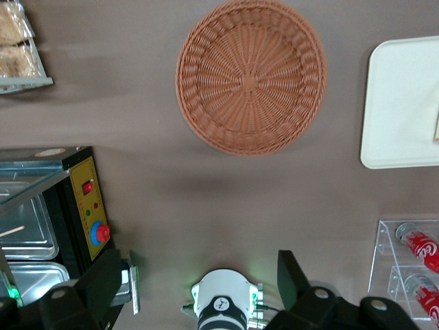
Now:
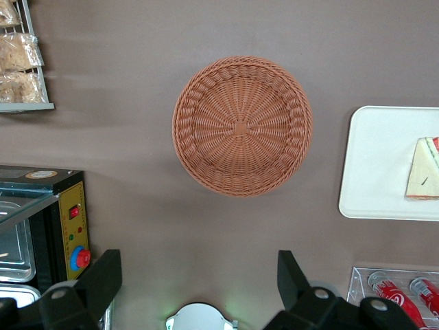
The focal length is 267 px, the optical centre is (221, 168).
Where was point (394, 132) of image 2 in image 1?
[419, 68]
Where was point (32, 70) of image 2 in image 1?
[24, 43]
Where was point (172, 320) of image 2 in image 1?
[197, 287]
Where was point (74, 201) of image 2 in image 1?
[86, 177]
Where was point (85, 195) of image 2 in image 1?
[96, 171]
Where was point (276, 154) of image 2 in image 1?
[289, 107]
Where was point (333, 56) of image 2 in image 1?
out of view
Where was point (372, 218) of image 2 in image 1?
[398, 167]
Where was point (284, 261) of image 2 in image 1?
on the gripper
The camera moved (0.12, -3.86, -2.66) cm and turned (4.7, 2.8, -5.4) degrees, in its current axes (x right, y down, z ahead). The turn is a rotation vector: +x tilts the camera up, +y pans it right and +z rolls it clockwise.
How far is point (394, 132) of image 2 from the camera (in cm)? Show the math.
In image 1: (419, 68)
Lens distortion: small
Corrected for the turn = (419, 68) rotated by (-4.7, -2.8, 5.4) degrees = (402, 112)
Shift in y = 112 - 132 = -20 px
Pixels from centre = 112 - 168 = -56 px
Depth = (focal length * move down - pixels from centre * move ahead) / shift = (267 * (-3.86) - (-56) * (-2.66)) / (-20) = (-1030.62 - 148.96) / (-20) = -1179.58 / (-20) = 59.0 cm
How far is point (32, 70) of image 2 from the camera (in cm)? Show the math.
In image 1: (24, 43)
Lens distortion: small
Corrected for the turn = (24, 43) rotated by (-4.7, -2.8, 5.4) degrees = (23, 46)
Shift in y = 46 - 70 = -24 px
Pixels from centre = 46 - 168 = -122 px
Depth = (focal length * move down - pixels from centre * move ahead) / shift = (267 * (-3.86) - (-122) * (-2.66)) / (-24) = (-1030.62 - 324.52) / (-24) = -1355.14 / (-24) = 56.5 cm
